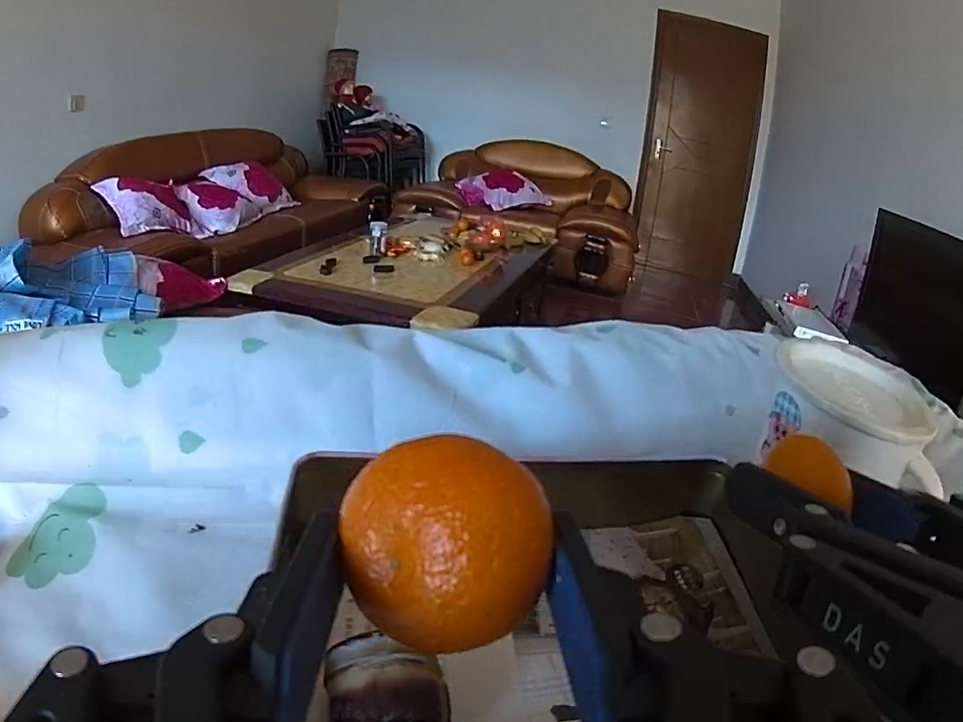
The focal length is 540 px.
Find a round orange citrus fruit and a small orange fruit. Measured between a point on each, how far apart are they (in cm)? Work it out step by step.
Round orange citrus fruit: at (445, 524), depth ≈ 9.7 cm
Small orange fruit: at (801, 461), depth ≈ 15.1 cm
Gap across the image ≈ 12.0 cm
Depth gap = 15.1 - 9.7 = 5.4 cm
Straight-line distance = √(gap across the image² + depth gap²) = √(12.0² + 5.4²) = 13.2 cm
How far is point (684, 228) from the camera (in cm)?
385.2
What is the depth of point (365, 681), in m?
0.14
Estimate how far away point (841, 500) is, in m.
0.14
